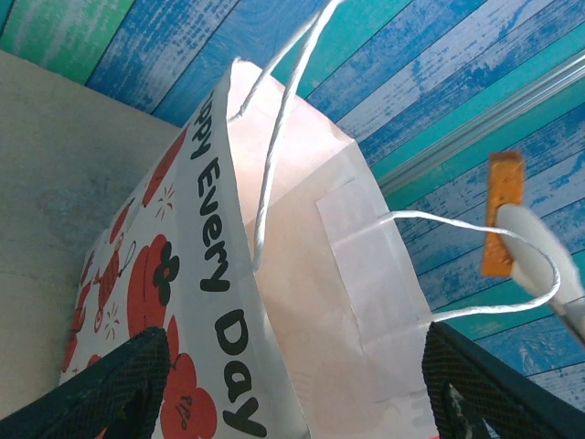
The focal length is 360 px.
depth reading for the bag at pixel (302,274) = 0.275 m.
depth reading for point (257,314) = 0.121 m.
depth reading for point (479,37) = 0.583 m.
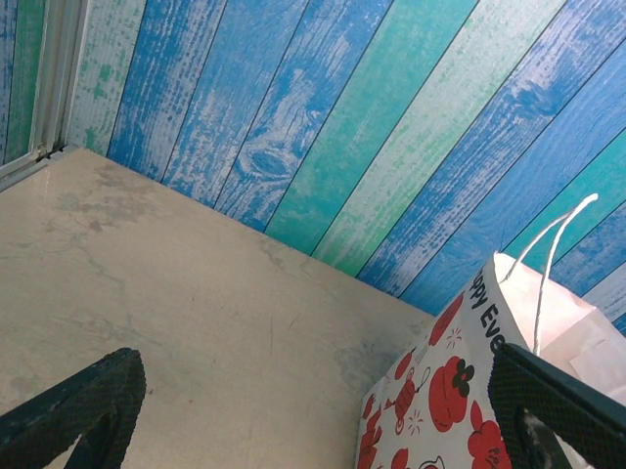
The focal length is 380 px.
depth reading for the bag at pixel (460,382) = 0.292 m.
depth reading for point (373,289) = 0.691 m.
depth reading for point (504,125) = 0.557 m.
